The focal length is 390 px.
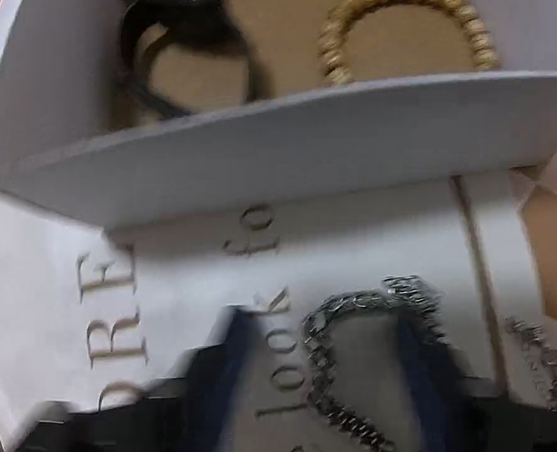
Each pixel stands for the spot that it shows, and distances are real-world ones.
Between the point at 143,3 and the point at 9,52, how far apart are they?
0.065 m

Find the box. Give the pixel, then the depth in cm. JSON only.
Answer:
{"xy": [318, 139], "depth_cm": 9.2}

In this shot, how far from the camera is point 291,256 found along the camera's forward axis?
0.450ft

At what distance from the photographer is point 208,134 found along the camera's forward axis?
0.083 meters

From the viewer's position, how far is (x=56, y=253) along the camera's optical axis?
0.489ft

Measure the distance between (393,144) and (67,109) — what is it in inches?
4.79

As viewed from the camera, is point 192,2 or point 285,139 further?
point 192,2

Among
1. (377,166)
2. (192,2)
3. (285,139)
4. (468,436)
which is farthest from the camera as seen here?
(192,2)

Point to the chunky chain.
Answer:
(362, 378)

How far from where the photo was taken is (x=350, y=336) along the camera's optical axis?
0.129 meters

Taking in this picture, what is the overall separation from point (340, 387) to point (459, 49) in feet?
0.481

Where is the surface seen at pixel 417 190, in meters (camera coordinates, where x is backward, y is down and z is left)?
(-0.136, -0.013, -0.051)

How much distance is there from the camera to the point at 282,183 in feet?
0.396

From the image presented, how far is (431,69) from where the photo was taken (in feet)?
0.468

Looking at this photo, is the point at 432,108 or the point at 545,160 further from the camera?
the point at 545,160

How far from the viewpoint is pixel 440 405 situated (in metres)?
0.076

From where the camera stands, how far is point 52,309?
0.473ft

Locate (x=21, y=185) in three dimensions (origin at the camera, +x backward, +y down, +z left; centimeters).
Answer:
(-9.4, -1.1, 7.5)
